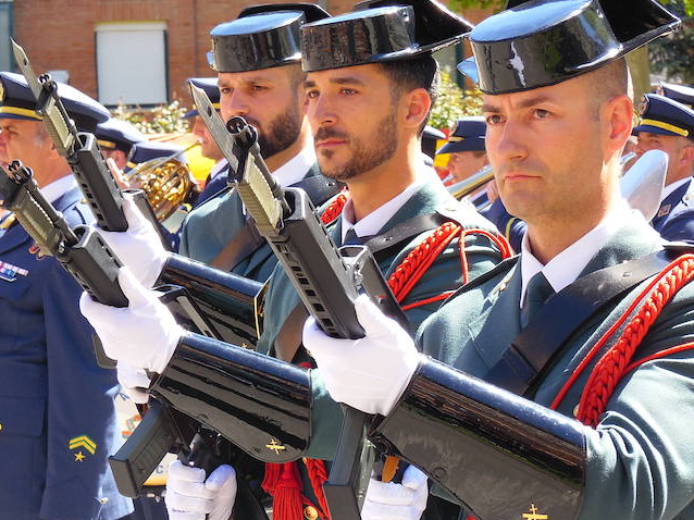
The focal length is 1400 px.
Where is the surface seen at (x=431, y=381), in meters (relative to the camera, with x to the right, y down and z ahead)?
(0.12, 0.17, 1.96)

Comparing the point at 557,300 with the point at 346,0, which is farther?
the point at 346,0

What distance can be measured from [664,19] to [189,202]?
16.4 ft

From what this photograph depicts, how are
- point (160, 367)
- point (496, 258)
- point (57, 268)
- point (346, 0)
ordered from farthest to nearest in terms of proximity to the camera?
point (346, 0)
point (57, 268)
point (496, 258)
point (160, 367)

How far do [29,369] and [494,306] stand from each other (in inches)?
87.9

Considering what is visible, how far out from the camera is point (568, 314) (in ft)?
7.39

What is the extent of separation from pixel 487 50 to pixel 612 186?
322 mm

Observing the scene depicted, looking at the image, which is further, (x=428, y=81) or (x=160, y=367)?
(x=428, y=81)

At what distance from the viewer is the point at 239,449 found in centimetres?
317

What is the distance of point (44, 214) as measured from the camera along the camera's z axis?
2423 mm

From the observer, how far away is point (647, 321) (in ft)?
7.02

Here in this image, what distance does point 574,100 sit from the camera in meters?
2.32

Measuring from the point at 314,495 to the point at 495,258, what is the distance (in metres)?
0.66

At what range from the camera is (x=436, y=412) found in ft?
6.41

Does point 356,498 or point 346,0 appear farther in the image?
point 346,0

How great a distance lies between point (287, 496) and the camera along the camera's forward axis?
312 centimetres

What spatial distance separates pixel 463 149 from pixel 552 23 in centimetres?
586

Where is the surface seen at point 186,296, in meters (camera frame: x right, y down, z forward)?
(-0.38, 0.09, 3.33)

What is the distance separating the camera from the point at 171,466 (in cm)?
306

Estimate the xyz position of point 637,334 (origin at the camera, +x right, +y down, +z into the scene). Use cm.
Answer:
(45, 11, 214)

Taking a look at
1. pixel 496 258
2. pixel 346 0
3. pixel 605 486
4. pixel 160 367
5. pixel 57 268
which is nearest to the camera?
pixel 605 486

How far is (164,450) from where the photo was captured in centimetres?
279

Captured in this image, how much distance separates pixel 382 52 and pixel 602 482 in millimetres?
1613
